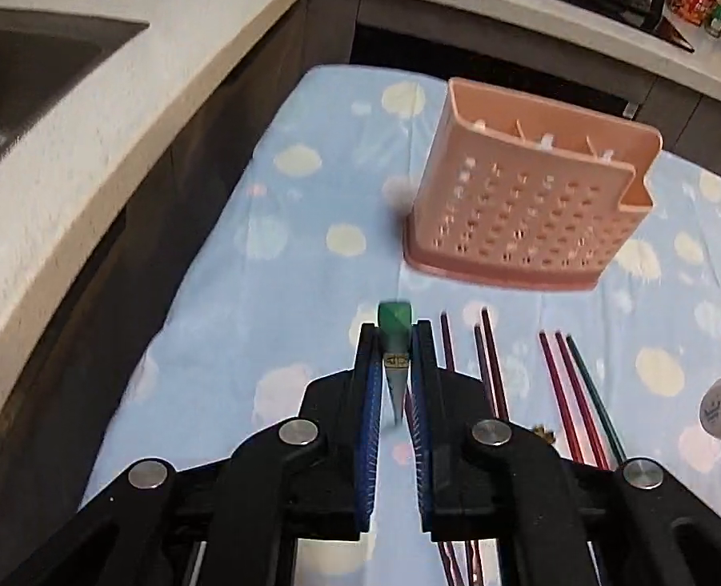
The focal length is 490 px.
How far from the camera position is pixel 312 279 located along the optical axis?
14.92 inches

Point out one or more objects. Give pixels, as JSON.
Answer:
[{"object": "green chopstick", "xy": [395, 329]}]

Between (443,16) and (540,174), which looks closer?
(540,174)

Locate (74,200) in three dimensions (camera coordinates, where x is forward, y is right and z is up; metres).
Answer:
(0.310, -0.208, 0.058)

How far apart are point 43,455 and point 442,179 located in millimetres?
376

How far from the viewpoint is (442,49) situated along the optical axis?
0.819 m

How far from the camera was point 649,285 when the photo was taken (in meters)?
0.434

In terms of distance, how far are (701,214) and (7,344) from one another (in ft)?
2.385

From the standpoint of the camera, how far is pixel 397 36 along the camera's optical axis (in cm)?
81.4

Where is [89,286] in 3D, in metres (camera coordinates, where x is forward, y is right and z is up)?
(0.343, -0.211, -0.003)

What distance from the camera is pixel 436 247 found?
383 millimetres

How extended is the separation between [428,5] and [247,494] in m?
0.875

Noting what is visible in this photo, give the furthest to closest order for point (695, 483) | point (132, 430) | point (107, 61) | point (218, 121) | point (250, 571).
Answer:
point (218, 121), point (107, 61), point (695, 483), point (132, 430), point (250, 571)

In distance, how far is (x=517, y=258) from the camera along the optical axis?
14.99 inches

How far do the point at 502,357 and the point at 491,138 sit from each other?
6.56 inches

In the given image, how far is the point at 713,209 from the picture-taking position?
53.6 cm

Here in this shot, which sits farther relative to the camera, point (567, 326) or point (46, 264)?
point (567, 326)

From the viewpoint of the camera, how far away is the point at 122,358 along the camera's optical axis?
46.2 centimetres
